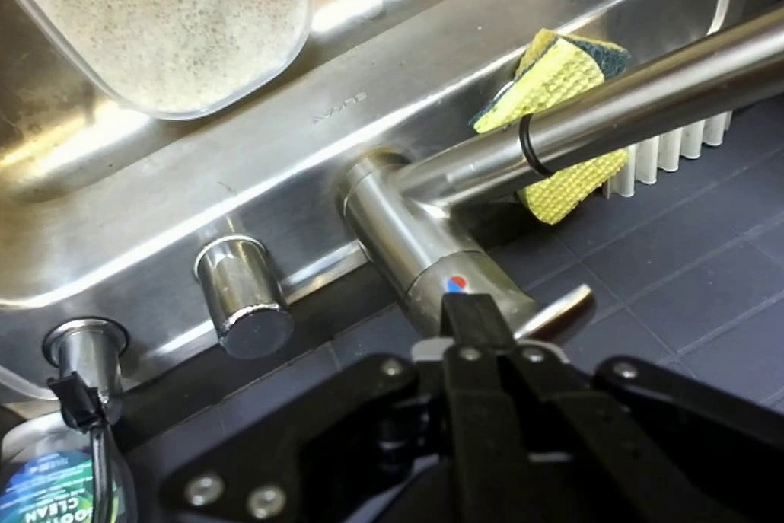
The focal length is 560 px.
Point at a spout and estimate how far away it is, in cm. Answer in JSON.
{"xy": [676, 94], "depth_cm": 20.5}
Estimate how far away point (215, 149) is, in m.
0.37
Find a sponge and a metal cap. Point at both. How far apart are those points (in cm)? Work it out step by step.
Sponge: pixel (546, 84), depth: about 30.5 cm
Metal cap: pixel (246, 296), depth: about 30.6 cm
Offset in the image plane: about 20.1 cm
Depth offset = 30.6 - 30.5 = 0.1 cm
Distance = sqrt(offset in the image plane^2 + depth offset^2) = sqrt(20.1^2 + 0.1^2) = 20.1 cm
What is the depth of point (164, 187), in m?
0.36
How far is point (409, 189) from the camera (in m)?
0.30
